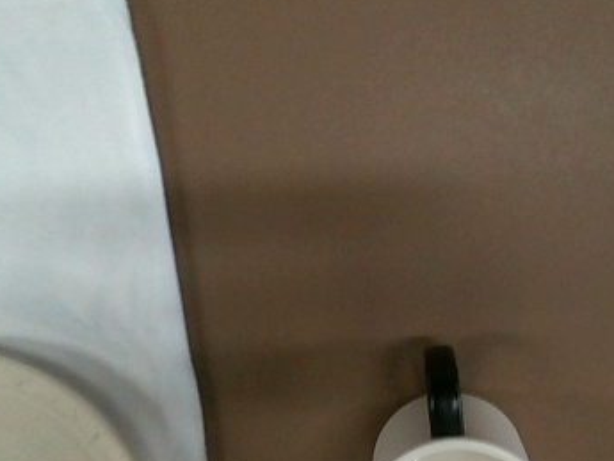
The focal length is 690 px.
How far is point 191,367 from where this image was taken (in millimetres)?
401

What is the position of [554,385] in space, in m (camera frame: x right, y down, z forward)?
(0.141, 0.088, 0.372)

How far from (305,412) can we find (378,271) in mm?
93

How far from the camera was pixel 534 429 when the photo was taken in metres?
0.38

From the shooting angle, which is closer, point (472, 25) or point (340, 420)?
point (472, 25)

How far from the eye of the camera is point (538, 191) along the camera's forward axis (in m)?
0.36

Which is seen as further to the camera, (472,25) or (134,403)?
(134,403)

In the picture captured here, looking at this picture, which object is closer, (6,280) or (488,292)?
(488,292)

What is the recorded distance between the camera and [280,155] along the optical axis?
0.38m

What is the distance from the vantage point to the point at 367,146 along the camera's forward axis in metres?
0.38

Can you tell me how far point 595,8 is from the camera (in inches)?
13.79

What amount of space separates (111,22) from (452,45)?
0.18 m

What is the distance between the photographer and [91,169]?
1.307 feet

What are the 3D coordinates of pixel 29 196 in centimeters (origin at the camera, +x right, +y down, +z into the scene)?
(-15.0, -1.7, 40.5)

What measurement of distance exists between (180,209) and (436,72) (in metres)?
0.16

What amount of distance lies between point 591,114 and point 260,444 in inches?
10.32

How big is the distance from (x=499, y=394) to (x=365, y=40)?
20.7 cm

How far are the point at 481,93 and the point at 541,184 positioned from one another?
0.06 meters

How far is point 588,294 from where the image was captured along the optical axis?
364 mm

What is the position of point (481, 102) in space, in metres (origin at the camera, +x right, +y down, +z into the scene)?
(0.093, -0.068, 0.364)

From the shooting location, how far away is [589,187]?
359mm
